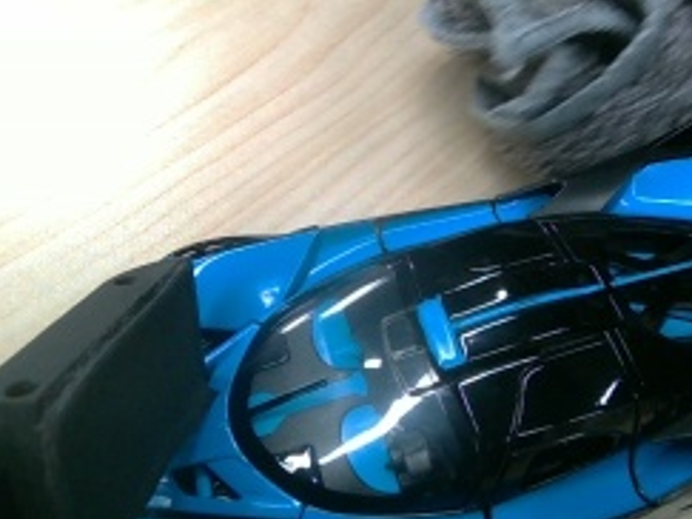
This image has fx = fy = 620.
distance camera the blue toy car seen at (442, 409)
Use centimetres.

8.0 centimeters, roughly.

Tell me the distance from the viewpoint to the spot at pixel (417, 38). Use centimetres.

Around 18.7 centimeters.

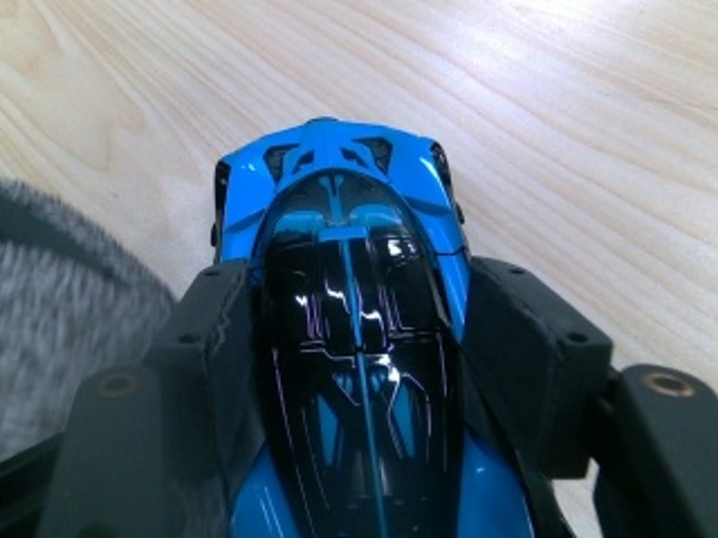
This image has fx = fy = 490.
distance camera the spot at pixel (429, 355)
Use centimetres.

8.6 centimeters, roughly.

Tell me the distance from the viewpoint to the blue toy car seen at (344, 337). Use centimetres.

Around 8.5 centimeters.

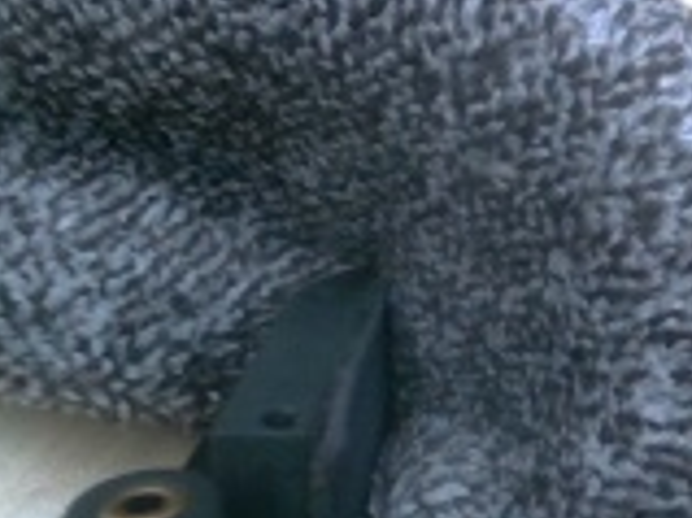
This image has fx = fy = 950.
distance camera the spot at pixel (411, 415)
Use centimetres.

8.7 centimeters, roughly.

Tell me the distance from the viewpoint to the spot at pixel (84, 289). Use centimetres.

Around 9.3 centimeters.

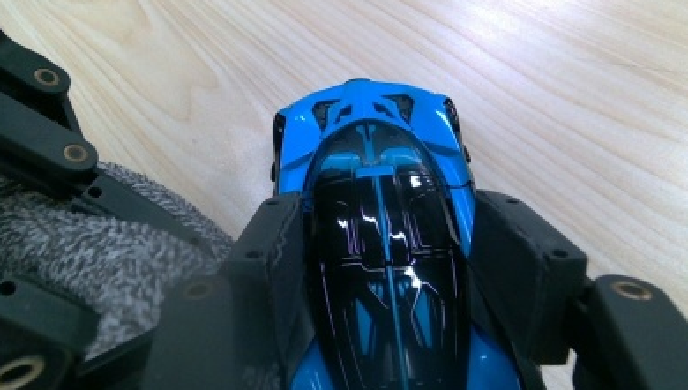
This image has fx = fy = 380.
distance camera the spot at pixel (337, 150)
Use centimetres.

12.9 centimeters, roughly.

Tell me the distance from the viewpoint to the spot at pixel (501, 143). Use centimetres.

Around 15.6 centimeters.

